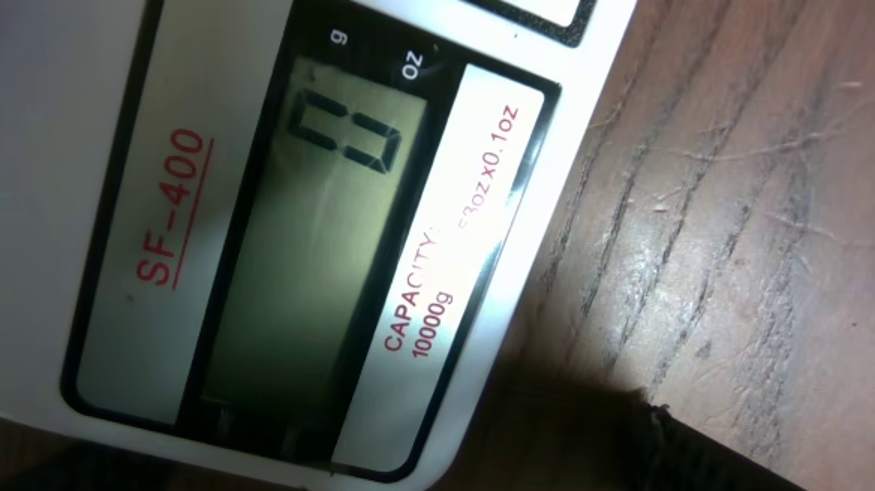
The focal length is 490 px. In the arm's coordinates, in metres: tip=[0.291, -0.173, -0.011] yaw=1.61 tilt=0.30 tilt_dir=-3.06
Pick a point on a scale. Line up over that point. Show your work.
Scale: pixel (244, 184)
Going straight down, the gripper lands at: (395, 442)
Offset right in the image: about -0.021 m
Offset up in the image: about 0.049 m
Image right, in the arm's axes = (cos(yaw), sin(yaw)) = (cos(1.61), sin(1.61)) = (-0.039, 0.999)
Image up, in the arm's axes = (-sin(yaw), cos(yaw)) = (-0.999, -0.039)
Move = offset right * image right + offset up * image up = -0.021 * (-0.039, 0.999) + 0.049 * (-0.999, -0.039) = (-0.048, -0.023) m
Target = tip + move = (0.291, -0.173) + (-0.048, -0.023) = (0.243, -0.196) m
Length of the move = sqrt((-0.048)^2 + (-0.023)^2) = 0.053 m
Lined up before moving (within 0.02 m)? 0.053 >= 0.02, so no
